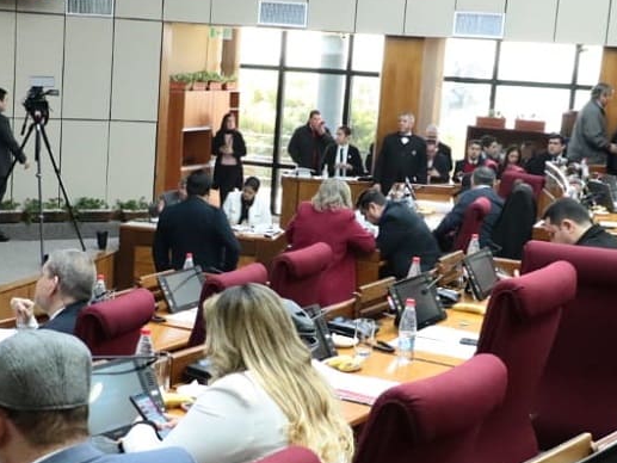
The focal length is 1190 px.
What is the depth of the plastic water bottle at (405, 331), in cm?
525.8
